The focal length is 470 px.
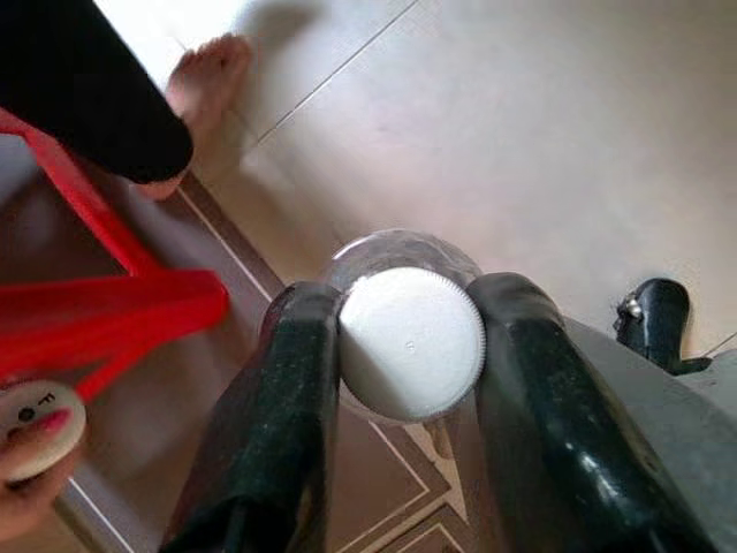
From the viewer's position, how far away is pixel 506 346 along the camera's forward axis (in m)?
0.074

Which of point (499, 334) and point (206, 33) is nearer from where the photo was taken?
point (499, 334)

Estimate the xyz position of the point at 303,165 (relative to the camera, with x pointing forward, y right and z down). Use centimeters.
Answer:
(63.3, -9.4, -15.1)

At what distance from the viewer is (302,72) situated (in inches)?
24.40

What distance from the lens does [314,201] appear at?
0.636 meters

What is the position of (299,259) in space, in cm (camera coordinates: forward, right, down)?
(64.9, -10.1, -2.5)

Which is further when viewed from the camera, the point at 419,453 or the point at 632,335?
the point at 419,453

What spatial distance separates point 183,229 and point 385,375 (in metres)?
0.635

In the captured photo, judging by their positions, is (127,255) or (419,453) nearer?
(127,255)

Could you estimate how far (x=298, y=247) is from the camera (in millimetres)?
647

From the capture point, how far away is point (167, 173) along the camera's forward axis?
536 millimetres

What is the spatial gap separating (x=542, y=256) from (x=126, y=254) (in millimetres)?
540

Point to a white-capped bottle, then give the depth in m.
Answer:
(410, 340), 0.083 m

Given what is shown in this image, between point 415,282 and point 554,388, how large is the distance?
31 mm

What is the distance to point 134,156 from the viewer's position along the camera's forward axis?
0.469 m

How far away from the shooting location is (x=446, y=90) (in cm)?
60.3

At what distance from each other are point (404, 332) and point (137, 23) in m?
0.729

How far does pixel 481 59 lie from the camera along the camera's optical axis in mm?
597
